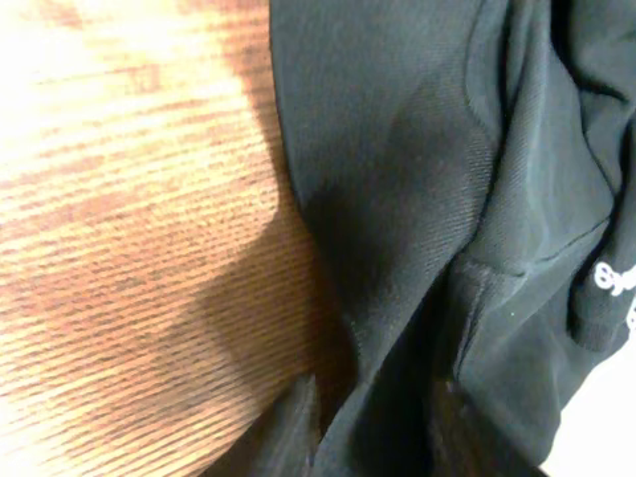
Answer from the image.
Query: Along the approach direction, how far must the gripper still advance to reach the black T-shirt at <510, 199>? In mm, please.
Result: 45 millimetres.
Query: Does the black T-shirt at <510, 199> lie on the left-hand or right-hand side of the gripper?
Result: Right.
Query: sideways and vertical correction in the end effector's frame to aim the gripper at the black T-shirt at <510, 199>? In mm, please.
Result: Right by 38 millimetres, up by 28 millimetres.
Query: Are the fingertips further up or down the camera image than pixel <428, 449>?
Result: Up.
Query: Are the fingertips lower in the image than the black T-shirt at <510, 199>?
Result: Yes.
